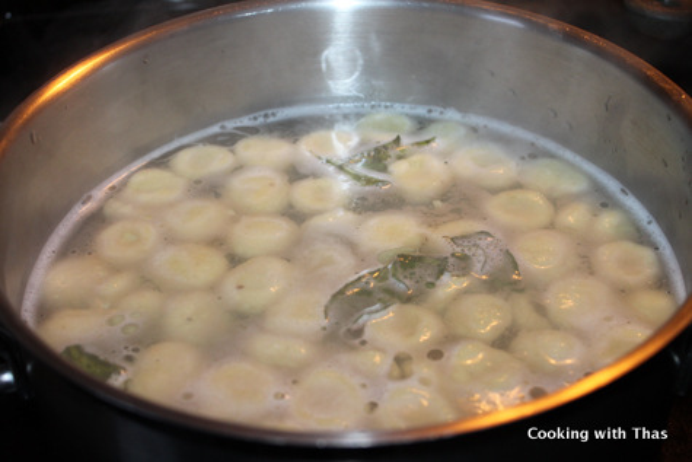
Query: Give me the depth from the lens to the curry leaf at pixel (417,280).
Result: 389 millimetres
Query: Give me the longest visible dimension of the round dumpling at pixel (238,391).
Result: 27 millimetres
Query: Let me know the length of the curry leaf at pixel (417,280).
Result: 68 millimetres
